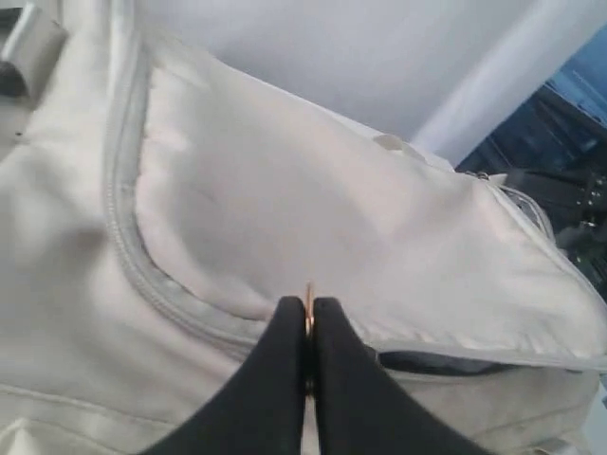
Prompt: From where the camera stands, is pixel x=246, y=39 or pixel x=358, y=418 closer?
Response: Pixel x=358, y=418.

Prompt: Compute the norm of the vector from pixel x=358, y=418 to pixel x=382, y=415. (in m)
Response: 0.004 m.

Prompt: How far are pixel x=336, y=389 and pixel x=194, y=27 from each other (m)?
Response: 0.718 m.

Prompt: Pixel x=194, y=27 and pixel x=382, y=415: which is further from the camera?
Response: Pixel x=194, y=27.

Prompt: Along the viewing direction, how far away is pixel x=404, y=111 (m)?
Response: 0.926 m.

